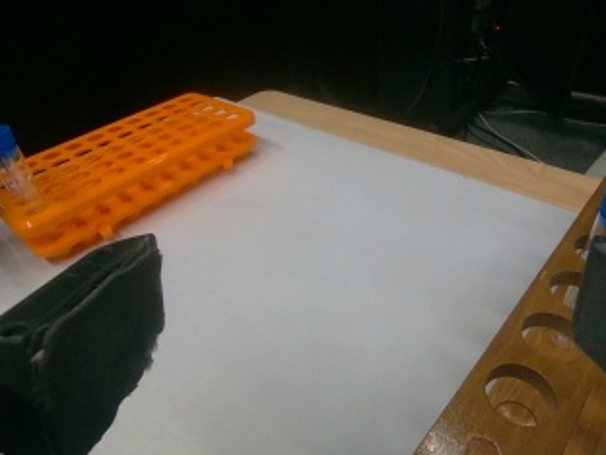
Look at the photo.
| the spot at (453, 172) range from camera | 0.40 m |
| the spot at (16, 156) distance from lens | 0.32 m |
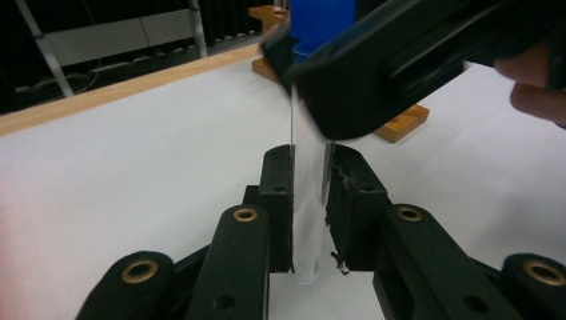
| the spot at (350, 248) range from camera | 0.08 m |
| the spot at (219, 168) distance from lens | 0.26 m |
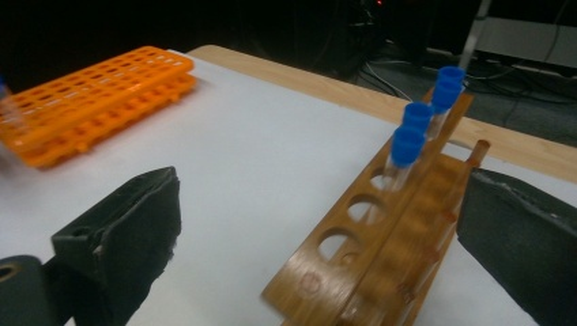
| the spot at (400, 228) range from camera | 0.24 m |
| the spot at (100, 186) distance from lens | 0.32 m |
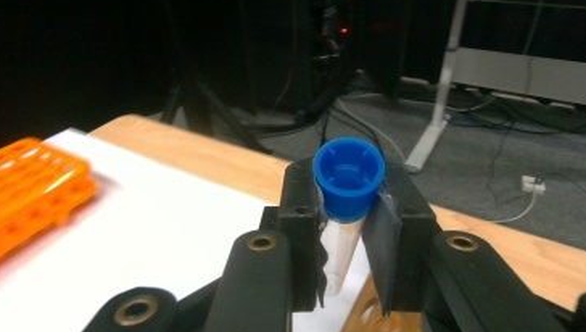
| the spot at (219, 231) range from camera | 0.36 m |
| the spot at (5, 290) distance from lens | 0.32 m |
